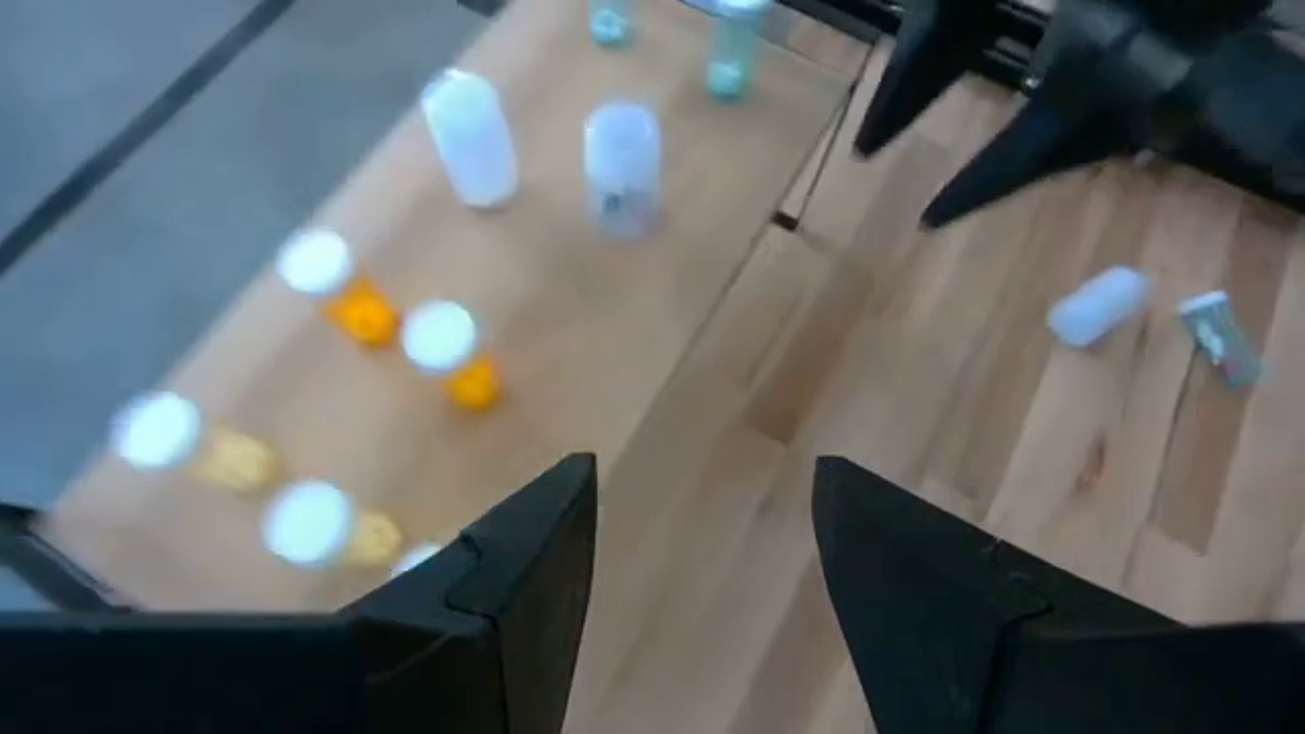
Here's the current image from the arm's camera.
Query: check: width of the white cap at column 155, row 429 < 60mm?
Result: yes
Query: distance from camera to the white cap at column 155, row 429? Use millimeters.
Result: 223mm
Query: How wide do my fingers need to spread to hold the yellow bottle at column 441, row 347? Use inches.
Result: 0.8in
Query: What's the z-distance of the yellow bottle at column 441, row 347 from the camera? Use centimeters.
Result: 23.7cm
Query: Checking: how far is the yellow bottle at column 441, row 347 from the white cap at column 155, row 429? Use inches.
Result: 3.9in
